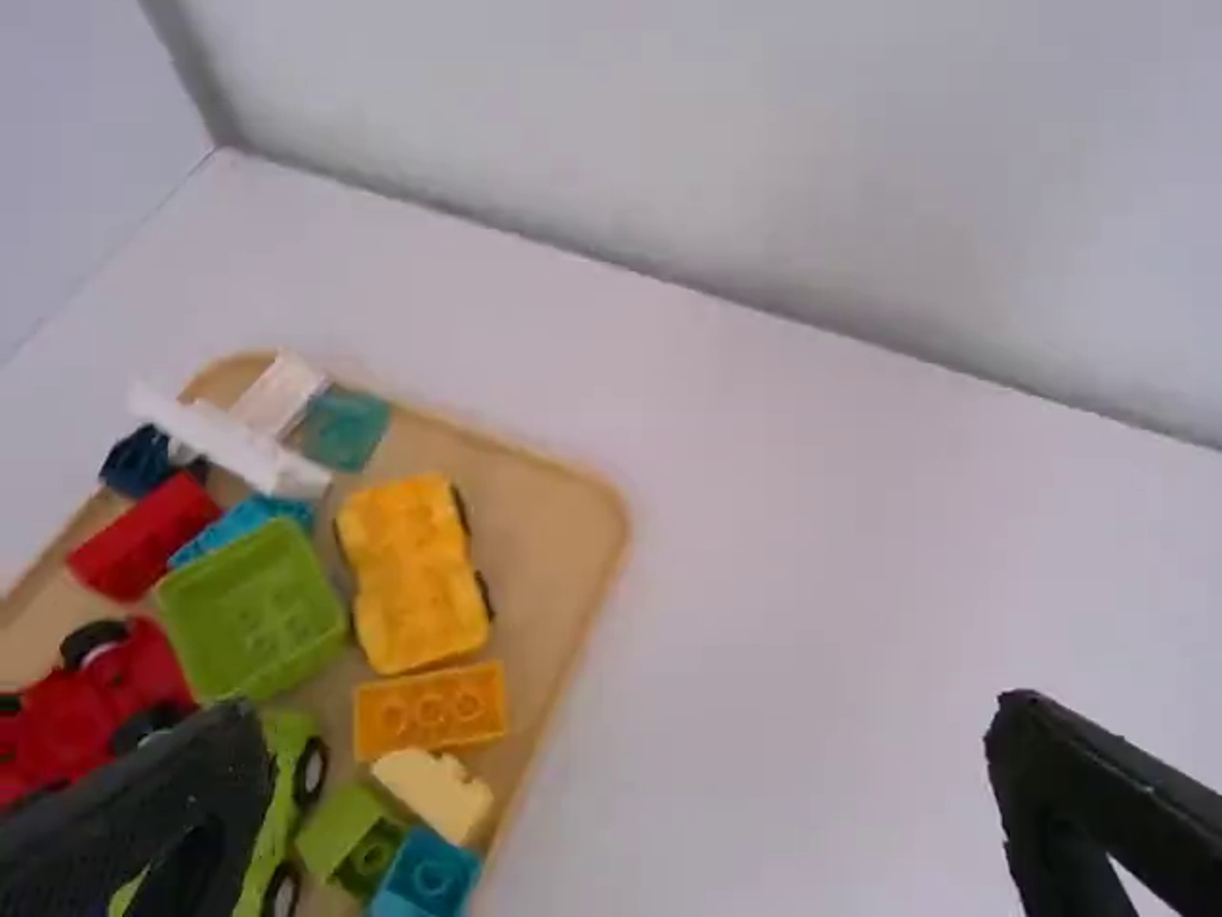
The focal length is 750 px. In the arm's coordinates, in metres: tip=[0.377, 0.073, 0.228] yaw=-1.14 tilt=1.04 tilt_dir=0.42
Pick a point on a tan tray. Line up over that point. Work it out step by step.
Tan tray: at (548, 524)
Where the gripper would land: (617, 890)
Gap right in the image ≈ -0.037 m
Gap up in the image ≈ 0.168 m
Image right, in the arm's axes = (cos(yaw), sin(yaw)) = (cos(-1.14), sin(-1.14)) = (0.418, -0.909)
Image up, in the arm's axes = (-sin(yaw), cos(yaw)) = (0.909, 0.418)
Move = gap right · image right + gap up · image up = -0.037 · (0.418, -0.909) + 0.168 · (0.909, 0.418) = (0.137, 0.104) m
Goal = tip + move = (0.377, 0.073) + (0.137, 0.104) = (0.514, 0.177) m
Distance to move = √(0.137² + 0.104²) = 0.172 m
Lined up already (within 0.02 m)? 0.172 ≥ 0.02, so no
